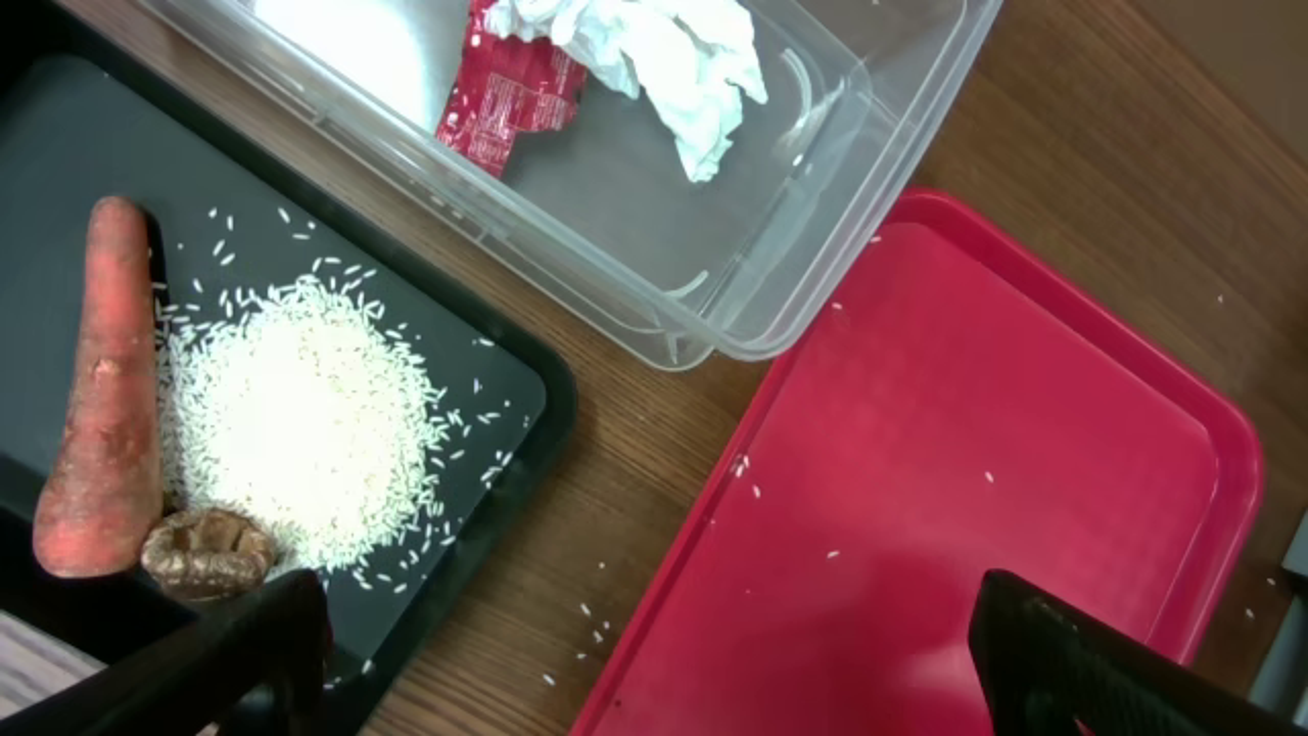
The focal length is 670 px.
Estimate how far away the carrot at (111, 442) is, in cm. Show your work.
Actual size ≈ 12.4 cm
Edge pixels: (86, 575), (147, 253)
Size in pixels = sqrt((147 - 86)^2 + (575 - 253)^2) = 328 px
Distance = focal length * actual size / size in pixels = 670 * 12.4 / 328 = 25.3 cm
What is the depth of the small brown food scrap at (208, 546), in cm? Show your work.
Actual size ≈ 3.4 cm
Edge pixels: (208, 510), (208, 598)
Size in pixels = 598 - 510 = 88 px
Distance = focal length * actual size / size in pixels = 670 * 3.4 / 88 = 25.9 cm
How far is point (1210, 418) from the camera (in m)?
0.386
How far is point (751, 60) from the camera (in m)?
0.309
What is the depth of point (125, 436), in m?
0.249
